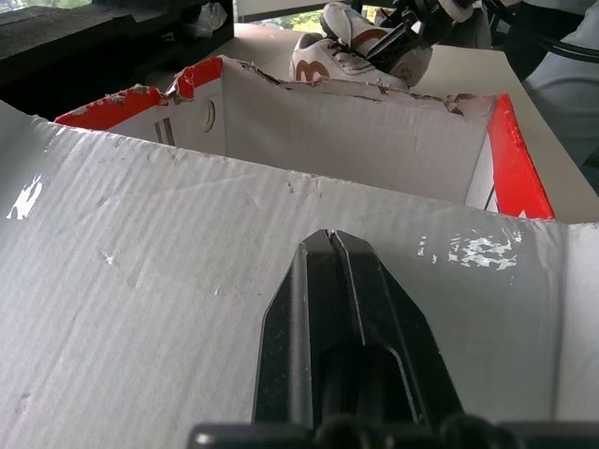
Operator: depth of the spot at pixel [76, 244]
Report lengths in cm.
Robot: The camera is 11.3cm from the spot at pixel [76, 244].
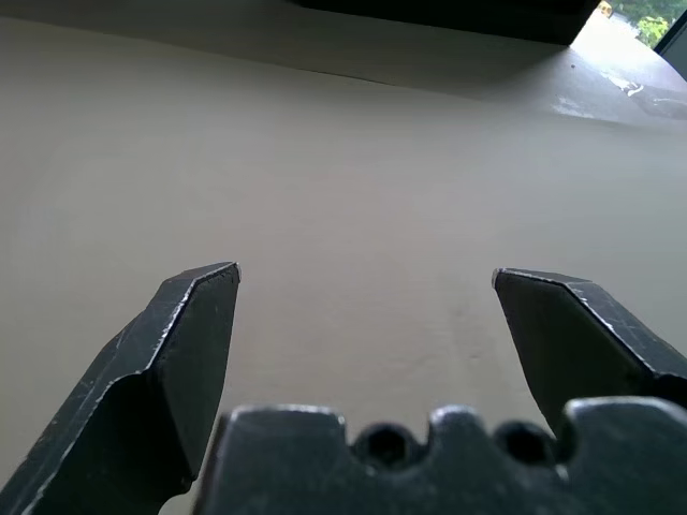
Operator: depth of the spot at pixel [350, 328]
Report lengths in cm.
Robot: The camera is 13.7cm from the spot at pixel [350, 328].
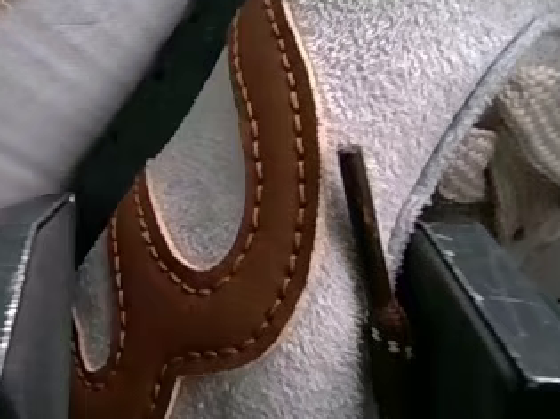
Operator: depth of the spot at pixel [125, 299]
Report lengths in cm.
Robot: The camera is 8.8cm from the spot at pixel [125, 299].
